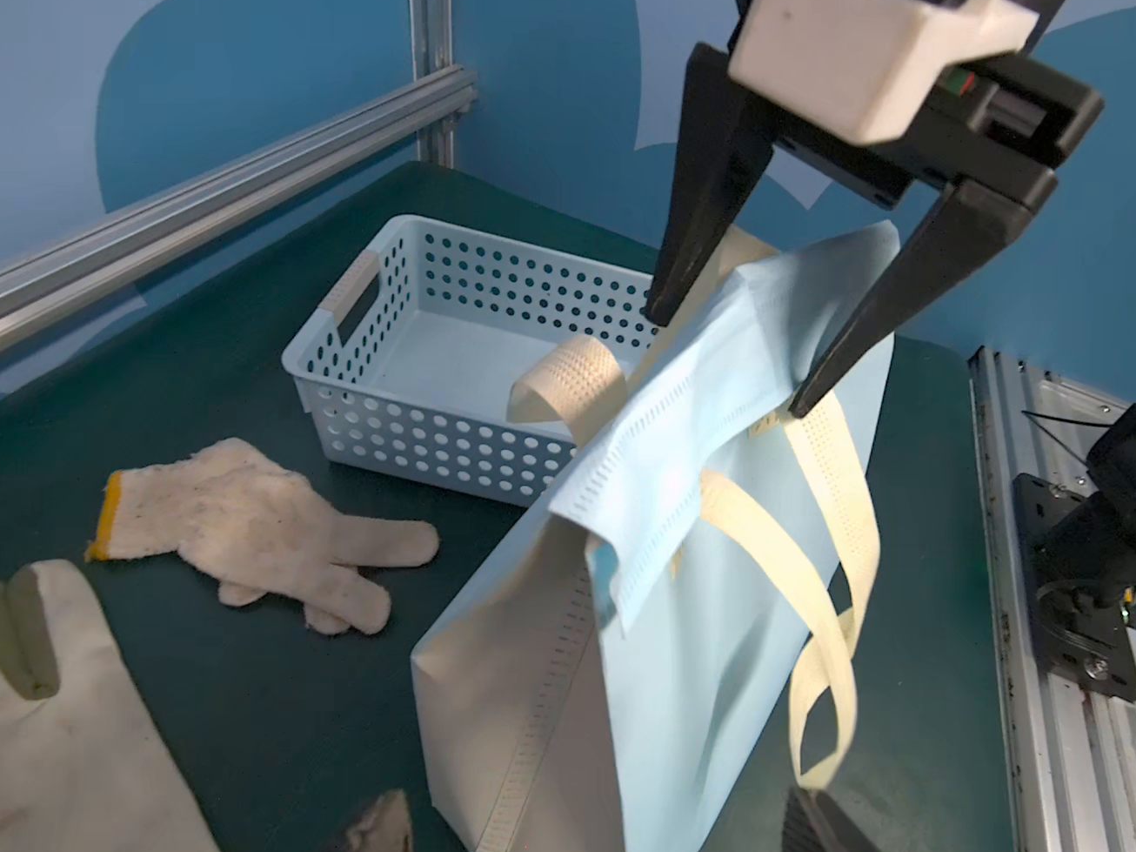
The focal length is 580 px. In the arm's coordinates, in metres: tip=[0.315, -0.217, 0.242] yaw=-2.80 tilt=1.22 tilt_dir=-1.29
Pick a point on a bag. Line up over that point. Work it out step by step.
Bag: at (679, 671)
Going straight down, the gripper lands: below the picture
Offset right in the picture ~ 0.039 m
Offset up in the picture ~ 0.059 m
Picture right, in the arm's axes = (cos(yaw), sin(yaw)) = (cos(-2.80), sin(-2.80)) = (-0.942, -0.335)
Picture up, in the arm's axes = (-sin(yaw), cos(yaw)) = (0.335, -0.942)
Move = offset right * picture right + offset up * picture up = 0.039 * (-0.942, -0.335) + 0.059 * (0.335, -0.942) = (-0.017, -0.069) m
Goal = tip + move = (0.315, -0.217) + (-0.017, -0.069) = (0.298, -0.286) m
Length of the move = sqrt((-0.017)**2 + (-0.069)**2) = 0.071 m
Lined up to begin with (within 0.02 m)? 0.071 >= 0.02, so no
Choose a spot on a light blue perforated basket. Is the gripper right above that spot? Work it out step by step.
Light blue perforated basket: at (410, 436)
Going straight down, the gripper lands: below the picture
Offset right in the picture ~ -0.095 m
Offset up in the picture ~ 0.243 m
Picture right, in the arm's axes = (cos(yaw), sin(yaw)) = (cos(-2.80), sin(-2.80)) = (-0.942, -0.335)
Picture up, in the arm's axes = (-sin(yaw), cos(yaw)) = (0.335, -0.942)
Move = offset right * picture right + offset up * picture up = -0.095 * (-0.942, -0.335) + 0.243 * (0.335, -0.942) = (0.171, -0.197) m
Goal = tip + move = (0.315, -0.217) + (0.171, -0.197) = (0.486, -0.414) m
Length of the move = sqrt(0.171**2 + (-0.197)**2) = 0.261 m
Lined up (within 0.02 m)? 0.261 >= 0.02, so no
